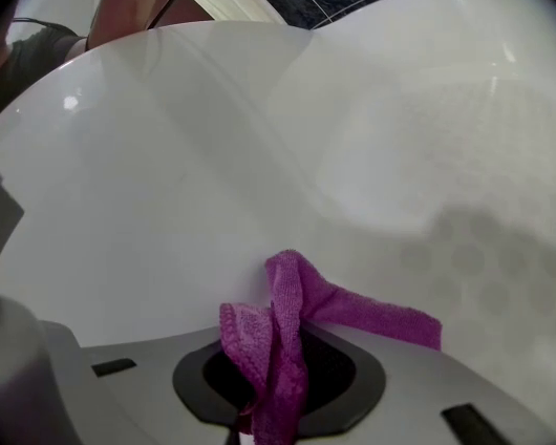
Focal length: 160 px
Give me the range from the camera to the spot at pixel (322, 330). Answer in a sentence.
The depth is 7.6 centimetres.

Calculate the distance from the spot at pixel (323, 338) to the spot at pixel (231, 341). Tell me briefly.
Roughly 4.6 centimetres in a straight line.

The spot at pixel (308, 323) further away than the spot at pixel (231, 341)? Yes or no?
Yes

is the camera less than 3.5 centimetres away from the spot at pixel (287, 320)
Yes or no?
No

